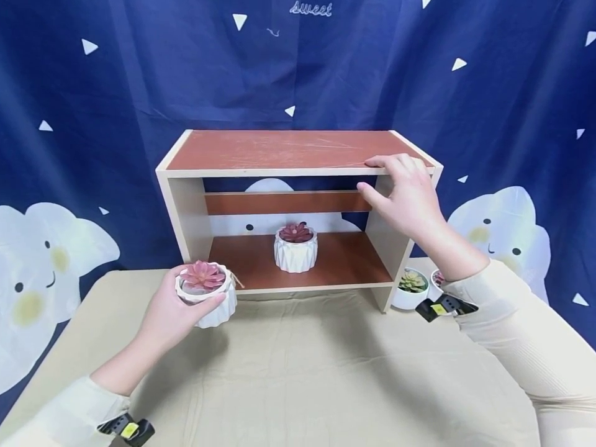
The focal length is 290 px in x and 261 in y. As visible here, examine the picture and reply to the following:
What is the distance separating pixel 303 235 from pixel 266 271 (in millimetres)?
118

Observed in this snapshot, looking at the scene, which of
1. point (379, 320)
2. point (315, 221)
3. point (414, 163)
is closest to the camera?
point (414, 163)

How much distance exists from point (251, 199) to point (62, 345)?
486 mm

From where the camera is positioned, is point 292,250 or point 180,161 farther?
point 292,250

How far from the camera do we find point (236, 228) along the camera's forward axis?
2.340 ft

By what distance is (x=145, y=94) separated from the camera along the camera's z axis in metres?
0.496

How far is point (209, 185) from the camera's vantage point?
0.626 meters

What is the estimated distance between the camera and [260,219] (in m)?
0.722

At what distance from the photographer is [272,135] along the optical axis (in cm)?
53.6

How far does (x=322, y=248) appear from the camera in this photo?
69.6cm

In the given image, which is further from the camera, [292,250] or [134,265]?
[134,265]

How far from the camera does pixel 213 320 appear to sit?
461 mm

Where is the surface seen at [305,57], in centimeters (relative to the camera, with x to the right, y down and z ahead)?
(1.3, -32.7, 51.6)

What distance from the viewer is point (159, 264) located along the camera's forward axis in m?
0.724

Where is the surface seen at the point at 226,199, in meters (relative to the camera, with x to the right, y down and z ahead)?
(-0.157, -0.058, 0.644)

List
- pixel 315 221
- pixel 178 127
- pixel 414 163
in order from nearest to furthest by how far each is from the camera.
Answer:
pixel 414 163 < pixel 178 127 < pixel 315 221

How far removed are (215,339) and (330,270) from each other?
0.283 meters

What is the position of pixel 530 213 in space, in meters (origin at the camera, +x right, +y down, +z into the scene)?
(0.509, -0.024, 0.633)

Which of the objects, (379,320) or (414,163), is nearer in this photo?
(414,163)

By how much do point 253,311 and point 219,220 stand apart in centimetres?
25.8

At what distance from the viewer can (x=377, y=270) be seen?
61.5cm

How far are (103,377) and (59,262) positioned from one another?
0.398m

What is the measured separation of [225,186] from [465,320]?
0.509 m
